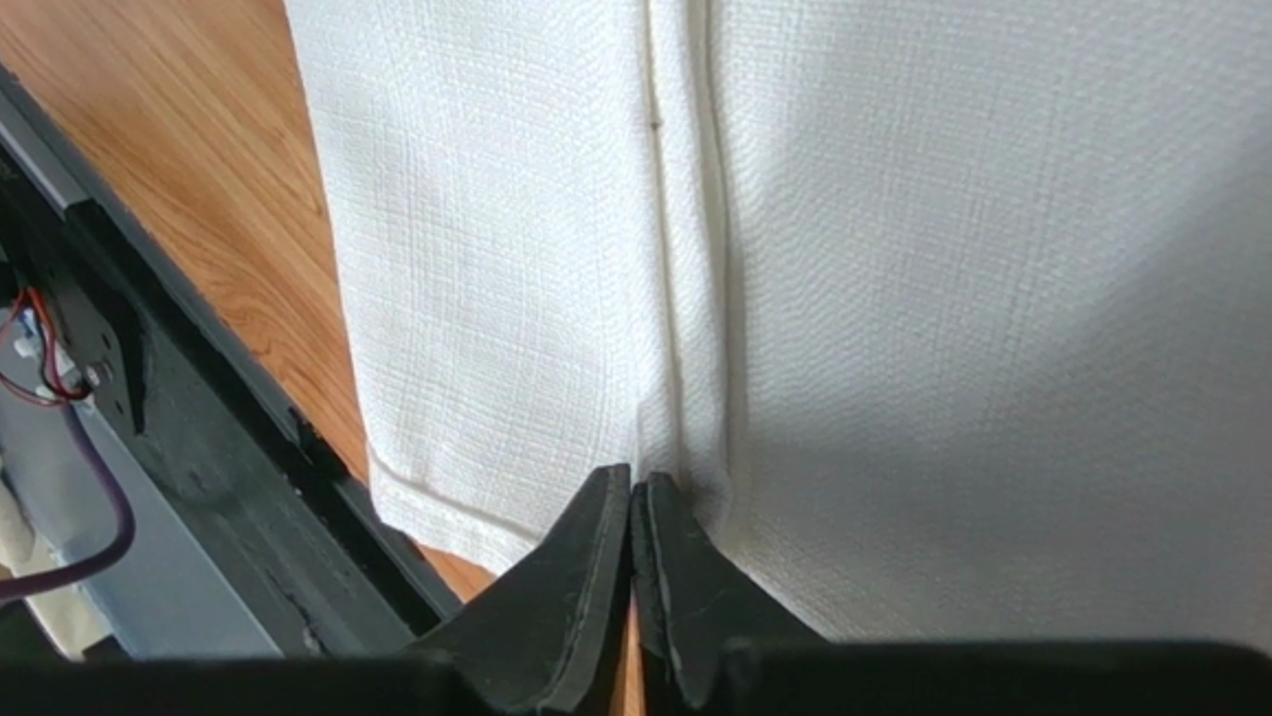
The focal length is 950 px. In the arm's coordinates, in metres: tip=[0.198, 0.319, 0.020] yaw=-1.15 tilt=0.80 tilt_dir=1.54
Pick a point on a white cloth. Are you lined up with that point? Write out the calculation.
White cloth: pixel (943, 196)
Spot straight below the gripper: (673, 459)
Offset right in the image ~ 0.038 m
Offset up in the image ~ 0.055 m
Image right, in the arm's axes = (cos(yaw), sin(yaw)) = (cos(-1.15), sin(-1.15)) = (0.408, -0.913)
Image up, in the arm's axes = (-sin(yaw), cos(yaw)) = (0.913, 0.408)
Move = offset right * image right + offset up * image up = 0.038 * (0.408, -0.913) + 0.055 * (0.913, 0.408) = (0.066, -0.012) m
New position = tip + move = (0.198, 0.319) + (0.066, -0.012) = (0.264, 0.307) m
Distance to move = sqrt(0.066**2 + (-0.012)**2) = 0.067 m
Lined up (within 0.02 m)? 0.067 >= 0.02, so no
